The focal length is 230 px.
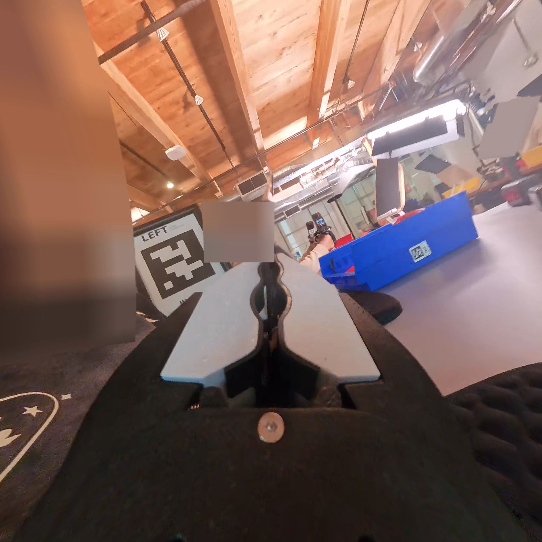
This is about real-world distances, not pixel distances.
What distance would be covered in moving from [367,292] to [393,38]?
5028mm

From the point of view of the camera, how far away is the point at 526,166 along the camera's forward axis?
1745 mm

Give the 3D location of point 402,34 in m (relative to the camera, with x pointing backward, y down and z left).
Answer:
(-3.297, -3.436, -1.913)

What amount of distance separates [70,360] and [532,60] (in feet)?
21.561

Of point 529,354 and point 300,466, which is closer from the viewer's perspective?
point 300,466

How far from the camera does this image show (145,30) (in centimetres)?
175.2

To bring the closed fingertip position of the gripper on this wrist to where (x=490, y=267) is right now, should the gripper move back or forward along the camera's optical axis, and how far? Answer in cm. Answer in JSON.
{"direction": "forward", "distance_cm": 17.0}

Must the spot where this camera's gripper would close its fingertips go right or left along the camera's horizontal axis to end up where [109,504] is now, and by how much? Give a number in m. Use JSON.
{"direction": "left", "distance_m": 0.028}

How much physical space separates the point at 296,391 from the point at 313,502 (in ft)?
0.116

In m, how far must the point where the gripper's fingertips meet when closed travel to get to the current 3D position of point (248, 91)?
3.593

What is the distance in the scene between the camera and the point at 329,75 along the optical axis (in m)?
3.276

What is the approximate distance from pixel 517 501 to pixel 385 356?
73mm

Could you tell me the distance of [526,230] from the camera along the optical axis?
1.264 ft

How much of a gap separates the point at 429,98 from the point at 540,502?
6488mm

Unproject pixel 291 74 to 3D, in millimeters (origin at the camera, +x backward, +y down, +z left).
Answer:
(-3452, -2989, -306)

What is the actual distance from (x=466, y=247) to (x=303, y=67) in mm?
4275

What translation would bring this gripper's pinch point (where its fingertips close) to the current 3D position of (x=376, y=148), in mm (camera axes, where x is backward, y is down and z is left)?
(-721, -458, -400)

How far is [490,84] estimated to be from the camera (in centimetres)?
433.0

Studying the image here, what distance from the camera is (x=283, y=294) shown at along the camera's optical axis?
0.099 meters

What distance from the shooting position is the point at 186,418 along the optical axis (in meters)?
0.051

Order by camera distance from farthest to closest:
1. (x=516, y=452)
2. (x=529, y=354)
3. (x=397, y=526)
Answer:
(x=529, y=354) > (x=516, y=452) > (x=397, y=526)

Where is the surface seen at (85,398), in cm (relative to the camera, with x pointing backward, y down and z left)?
(-18.3, 10.3, 14.9)

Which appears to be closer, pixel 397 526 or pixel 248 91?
pixel 397 526

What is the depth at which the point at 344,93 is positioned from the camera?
175.74 inches

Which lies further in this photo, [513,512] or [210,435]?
[513,512]

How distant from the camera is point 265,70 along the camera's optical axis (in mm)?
3198

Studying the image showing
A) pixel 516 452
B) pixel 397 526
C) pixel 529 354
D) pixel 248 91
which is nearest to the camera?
pixel 397 526
